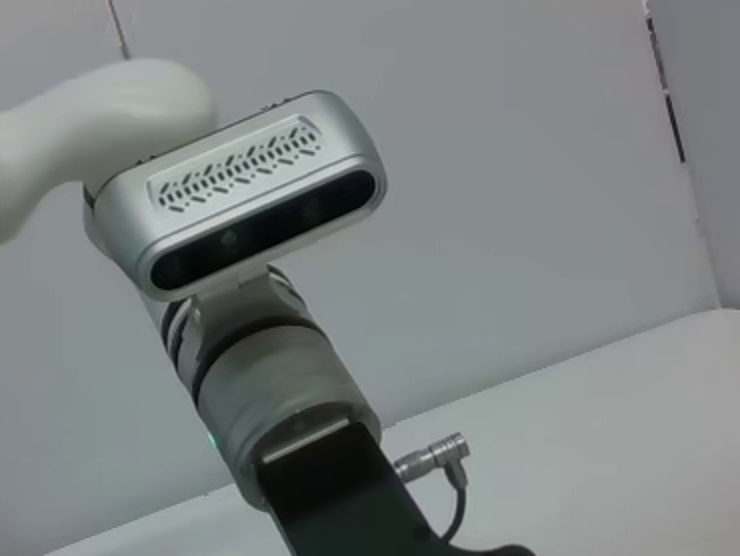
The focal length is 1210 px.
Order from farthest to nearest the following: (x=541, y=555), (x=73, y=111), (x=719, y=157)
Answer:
1. (x=719, y=157)
2. (x=541, y=555)
3. (x=73, y=111)

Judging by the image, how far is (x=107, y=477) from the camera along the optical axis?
89.4 centimetres

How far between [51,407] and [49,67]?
24.6 centimetres

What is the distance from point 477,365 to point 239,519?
9.83 inches

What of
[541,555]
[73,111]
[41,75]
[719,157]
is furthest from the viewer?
[719,157]

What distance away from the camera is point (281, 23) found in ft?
2.959

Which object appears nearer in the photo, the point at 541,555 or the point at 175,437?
the point at 541,555

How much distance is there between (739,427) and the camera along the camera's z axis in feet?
2.429

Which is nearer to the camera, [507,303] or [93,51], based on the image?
[93,51]

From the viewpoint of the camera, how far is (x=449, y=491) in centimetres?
77.0

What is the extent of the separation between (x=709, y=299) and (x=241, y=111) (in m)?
0.416

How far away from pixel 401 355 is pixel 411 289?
2.08 inches

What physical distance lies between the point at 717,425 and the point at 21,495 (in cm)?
48.8

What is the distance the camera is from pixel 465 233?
96.0cm

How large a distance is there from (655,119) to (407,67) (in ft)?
0.689

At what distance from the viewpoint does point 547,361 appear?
3.252 ft

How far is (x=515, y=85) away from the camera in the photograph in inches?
37.79

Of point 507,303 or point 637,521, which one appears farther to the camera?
point 507,303

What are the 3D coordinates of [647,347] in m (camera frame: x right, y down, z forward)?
(0.215, 0.054, 0.965)

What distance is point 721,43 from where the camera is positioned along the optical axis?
35.80 inches

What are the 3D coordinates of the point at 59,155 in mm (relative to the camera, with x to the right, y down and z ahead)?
(-129, -51, 500)

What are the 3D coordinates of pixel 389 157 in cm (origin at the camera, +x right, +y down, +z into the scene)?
(1.4, -9.3, 93.8)

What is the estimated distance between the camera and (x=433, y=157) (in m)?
0.947
